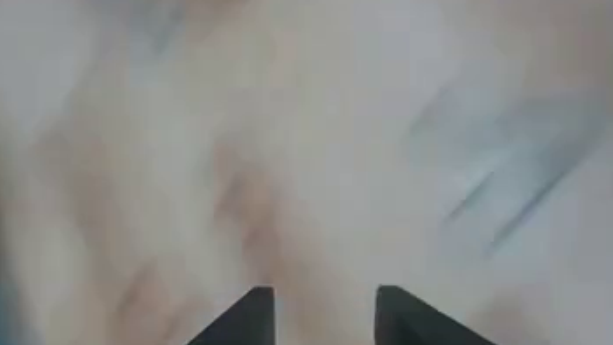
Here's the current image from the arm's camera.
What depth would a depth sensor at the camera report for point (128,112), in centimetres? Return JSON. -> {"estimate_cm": 36.4}
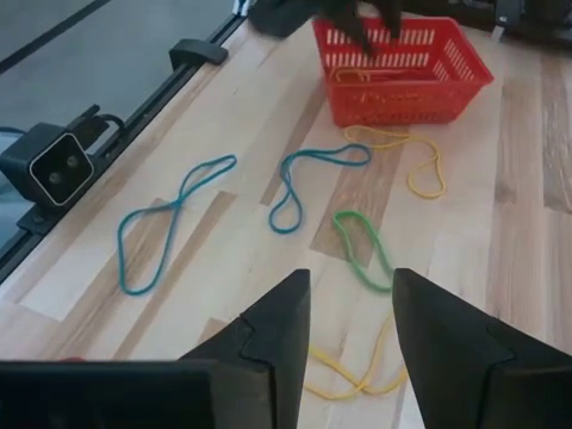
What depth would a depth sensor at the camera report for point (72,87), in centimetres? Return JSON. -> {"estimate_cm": 174.1}
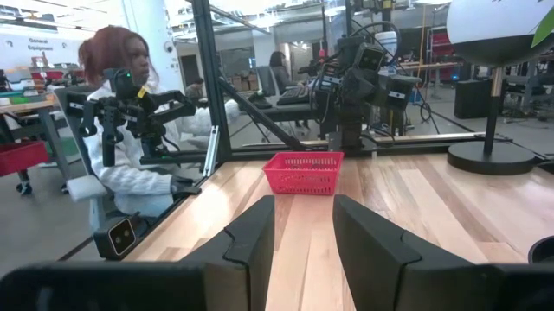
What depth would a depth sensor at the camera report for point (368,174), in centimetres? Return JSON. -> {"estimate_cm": 62.4}
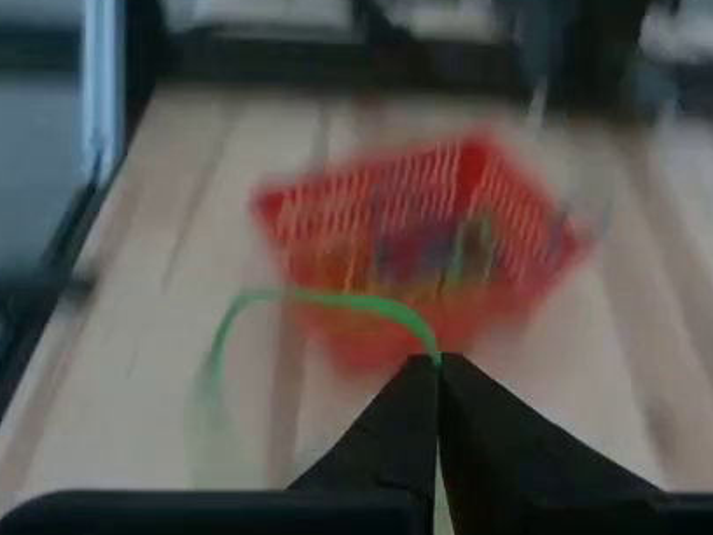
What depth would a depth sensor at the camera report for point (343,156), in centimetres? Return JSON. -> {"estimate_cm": 39.9}
